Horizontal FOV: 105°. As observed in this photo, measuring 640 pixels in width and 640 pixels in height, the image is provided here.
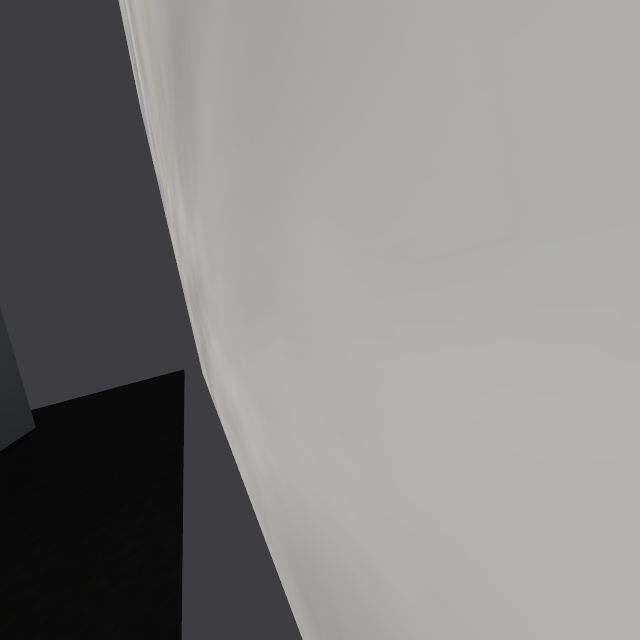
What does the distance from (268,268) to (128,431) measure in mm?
2398

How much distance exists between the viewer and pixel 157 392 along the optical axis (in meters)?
2.986

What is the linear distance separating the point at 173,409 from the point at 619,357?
2731 millimetres

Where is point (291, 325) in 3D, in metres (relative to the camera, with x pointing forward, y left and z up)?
(0.244, 0.029, -0.006)

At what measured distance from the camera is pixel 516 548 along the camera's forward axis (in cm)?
9.3

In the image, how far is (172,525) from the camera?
91.4 cm

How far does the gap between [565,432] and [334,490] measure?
0.218 metres

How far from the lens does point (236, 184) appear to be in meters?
0.307

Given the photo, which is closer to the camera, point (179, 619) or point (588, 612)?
point (588, 612)

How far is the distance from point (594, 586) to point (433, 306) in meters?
0.100

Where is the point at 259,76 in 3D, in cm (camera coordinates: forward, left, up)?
(19.5, 4.9, 19.7)

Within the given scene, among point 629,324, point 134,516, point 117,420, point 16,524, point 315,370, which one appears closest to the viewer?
point 629,324

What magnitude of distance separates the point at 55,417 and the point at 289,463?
389.9 centimetres

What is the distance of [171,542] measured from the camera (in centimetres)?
84.2

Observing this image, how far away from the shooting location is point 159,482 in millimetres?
1191

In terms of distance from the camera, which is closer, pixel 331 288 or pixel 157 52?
pixel 331 288

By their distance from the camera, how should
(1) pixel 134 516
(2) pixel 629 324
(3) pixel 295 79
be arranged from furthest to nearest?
(1) pixel 134 516 > (3) pixel 295 79 > (2) pixel 629 324

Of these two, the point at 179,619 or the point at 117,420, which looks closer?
the point at 179,619

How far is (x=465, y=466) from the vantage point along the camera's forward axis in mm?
105

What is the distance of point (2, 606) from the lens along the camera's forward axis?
0.734m

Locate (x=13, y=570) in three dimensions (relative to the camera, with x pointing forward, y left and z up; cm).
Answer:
(85.2, 108.1, -88.3)

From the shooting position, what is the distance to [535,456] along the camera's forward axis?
0.082 meters

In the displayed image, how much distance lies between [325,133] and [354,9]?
0.150 feet
